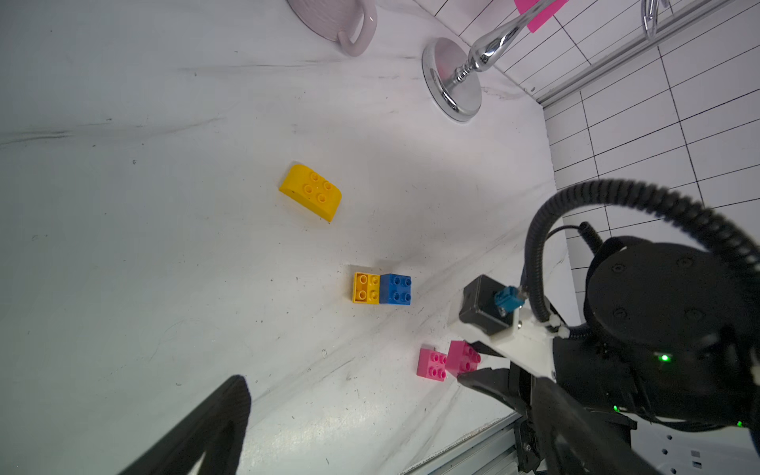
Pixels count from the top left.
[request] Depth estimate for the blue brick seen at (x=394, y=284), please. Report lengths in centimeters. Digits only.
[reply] 29.9
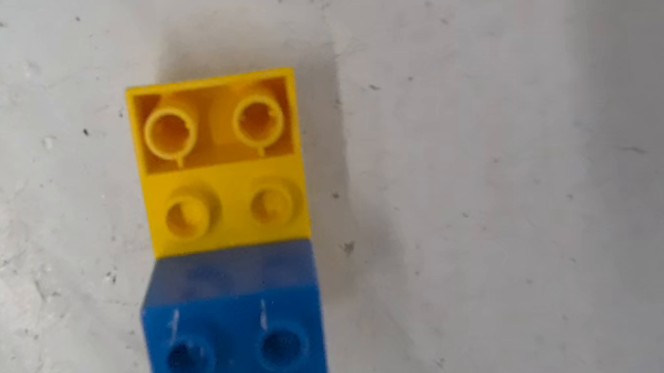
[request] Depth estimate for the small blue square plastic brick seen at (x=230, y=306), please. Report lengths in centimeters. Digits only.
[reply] 11.4
